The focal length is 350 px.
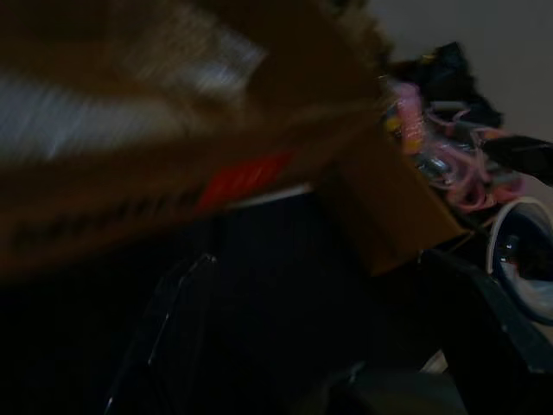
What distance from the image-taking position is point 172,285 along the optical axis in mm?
83

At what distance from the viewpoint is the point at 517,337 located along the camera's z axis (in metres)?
0.065

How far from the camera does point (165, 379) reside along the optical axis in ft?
0.222

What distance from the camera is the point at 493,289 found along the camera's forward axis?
7.8 cm

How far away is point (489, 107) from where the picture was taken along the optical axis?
879 mm

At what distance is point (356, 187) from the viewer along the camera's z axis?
2.825 feet

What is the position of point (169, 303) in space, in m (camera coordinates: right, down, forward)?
(-0.024, 0.021, 0.076)

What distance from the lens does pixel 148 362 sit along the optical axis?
0.065m

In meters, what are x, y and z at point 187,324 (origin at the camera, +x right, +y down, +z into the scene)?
(-0.022, 0.027, 0.082)

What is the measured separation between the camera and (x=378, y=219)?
852 mm

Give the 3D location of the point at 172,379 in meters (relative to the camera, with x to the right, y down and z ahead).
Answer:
(-0.022, 0.035, 0.071)

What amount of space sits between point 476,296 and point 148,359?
69 millimetres

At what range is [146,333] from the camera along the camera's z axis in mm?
69
